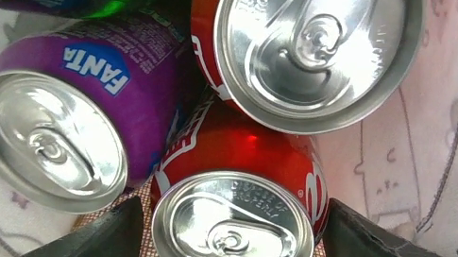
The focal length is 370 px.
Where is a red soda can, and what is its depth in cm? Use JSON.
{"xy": [239, 196], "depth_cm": 11.3}
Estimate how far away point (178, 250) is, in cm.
12.5
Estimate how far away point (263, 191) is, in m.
0.111
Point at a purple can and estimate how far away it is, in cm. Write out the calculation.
Position in the image: (79, 109)
Edges: (67, 29), (113, 200)
Span in pixels = √((113 − 67)² + (200 − 29)²) = 177 px
True span ≈ 5.6 cm
Depth = focal length × true span / span in pixels = 370 × 5.6 / 177 = 11.7 cm
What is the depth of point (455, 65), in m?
0.090
